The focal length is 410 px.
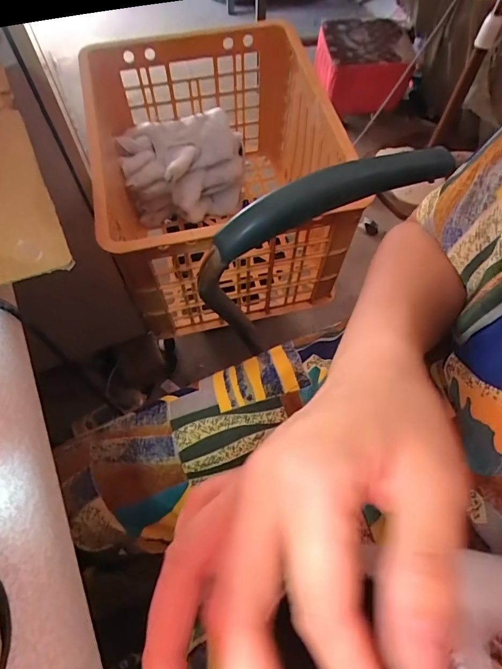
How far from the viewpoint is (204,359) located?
1.005 m

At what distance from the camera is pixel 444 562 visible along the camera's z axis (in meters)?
0.115

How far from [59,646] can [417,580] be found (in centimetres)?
16.7

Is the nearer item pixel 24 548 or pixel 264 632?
pixel 264 632

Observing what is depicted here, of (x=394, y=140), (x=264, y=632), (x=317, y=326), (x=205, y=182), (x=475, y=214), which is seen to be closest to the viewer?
(x=264, y=632)

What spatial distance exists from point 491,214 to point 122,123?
2.473 ft

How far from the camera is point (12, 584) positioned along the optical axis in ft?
0.614

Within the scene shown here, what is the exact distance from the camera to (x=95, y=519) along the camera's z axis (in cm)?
36.1

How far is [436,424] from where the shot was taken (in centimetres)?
14.7

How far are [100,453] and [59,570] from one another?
0.176 metres

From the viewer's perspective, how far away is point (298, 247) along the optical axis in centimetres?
62.5

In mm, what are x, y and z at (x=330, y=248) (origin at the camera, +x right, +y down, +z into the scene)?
(125, -135, 646)

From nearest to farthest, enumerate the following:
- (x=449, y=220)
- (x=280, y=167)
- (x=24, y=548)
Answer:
(x=24, y=548) < (x=449, y=220) < (x=280, y=167)

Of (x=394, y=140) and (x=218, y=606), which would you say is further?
(x=394, y=140)

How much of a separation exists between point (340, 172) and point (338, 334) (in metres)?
0.167

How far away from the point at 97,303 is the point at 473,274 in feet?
2.372

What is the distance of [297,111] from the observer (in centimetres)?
75.5

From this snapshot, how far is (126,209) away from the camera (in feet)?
2.653

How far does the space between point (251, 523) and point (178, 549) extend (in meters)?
0.032

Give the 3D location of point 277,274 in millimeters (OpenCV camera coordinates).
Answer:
(44, -101, 687)

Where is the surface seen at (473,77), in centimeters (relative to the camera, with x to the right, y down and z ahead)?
(57.7, -66.5, 106.3)

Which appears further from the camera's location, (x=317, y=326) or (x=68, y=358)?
(x=317, y=326)

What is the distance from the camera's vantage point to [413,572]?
11.5 centimetres
